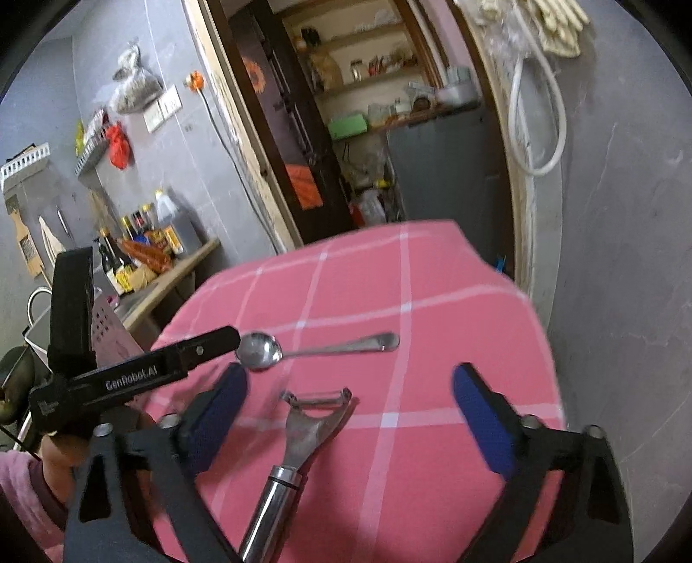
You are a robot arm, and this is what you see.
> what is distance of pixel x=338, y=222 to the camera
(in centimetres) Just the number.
151.3
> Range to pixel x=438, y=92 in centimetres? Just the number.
86.2
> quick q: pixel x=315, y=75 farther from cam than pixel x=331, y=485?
Yes.
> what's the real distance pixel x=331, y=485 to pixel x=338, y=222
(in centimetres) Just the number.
149.0
